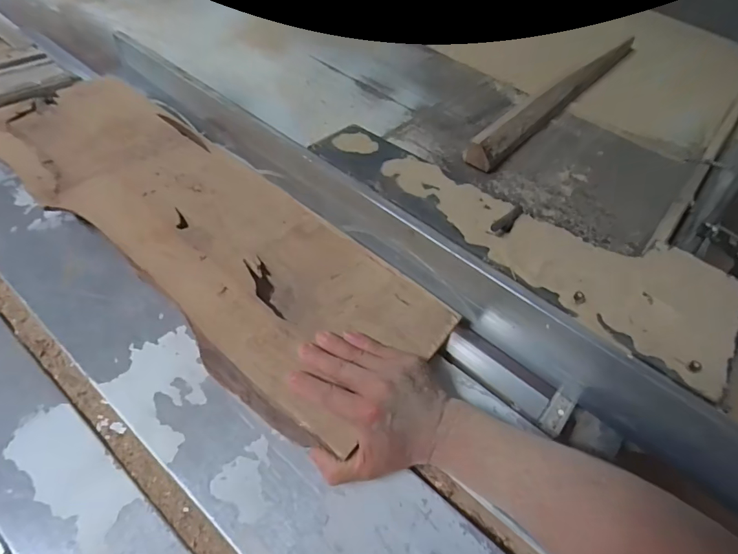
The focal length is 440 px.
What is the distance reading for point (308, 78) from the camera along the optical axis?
80.3 centimetres

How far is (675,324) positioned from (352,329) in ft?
1.102

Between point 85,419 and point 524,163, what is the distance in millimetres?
655

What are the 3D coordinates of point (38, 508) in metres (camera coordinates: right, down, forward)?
(-0.256, 0.180, 0.357)

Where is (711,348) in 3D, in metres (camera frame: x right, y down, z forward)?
(0.352, 0.073, 0.428)

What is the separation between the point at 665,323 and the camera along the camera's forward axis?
43.6cm

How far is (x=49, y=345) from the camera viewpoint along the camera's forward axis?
45.0 cm

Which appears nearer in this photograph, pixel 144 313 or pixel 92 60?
pixel 144 313

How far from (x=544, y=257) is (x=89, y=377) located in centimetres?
48.1

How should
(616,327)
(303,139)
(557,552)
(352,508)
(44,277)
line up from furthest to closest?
(303,139) → (44,277) → (616,327) → (352,508) → (557,552)

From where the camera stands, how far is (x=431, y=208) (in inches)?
21.10

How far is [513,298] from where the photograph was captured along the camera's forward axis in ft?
1.399

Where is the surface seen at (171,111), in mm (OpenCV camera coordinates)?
(-284, -240, 653)

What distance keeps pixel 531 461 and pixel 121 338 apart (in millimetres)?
400

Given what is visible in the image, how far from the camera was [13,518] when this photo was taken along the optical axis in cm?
35.1

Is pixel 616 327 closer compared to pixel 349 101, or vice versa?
pixel 616 327

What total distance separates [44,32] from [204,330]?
0.786 m

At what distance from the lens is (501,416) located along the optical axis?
43.1 cm

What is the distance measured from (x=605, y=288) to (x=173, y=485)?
0.460 metres

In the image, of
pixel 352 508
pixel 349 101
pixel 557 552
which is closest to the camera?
pixel 557 552

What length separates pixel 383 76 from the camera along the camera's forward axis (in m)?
0.843

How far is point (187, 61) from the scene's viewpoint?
78.8cm

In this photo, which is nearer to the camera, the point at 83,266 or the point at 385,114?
the point at 83,266
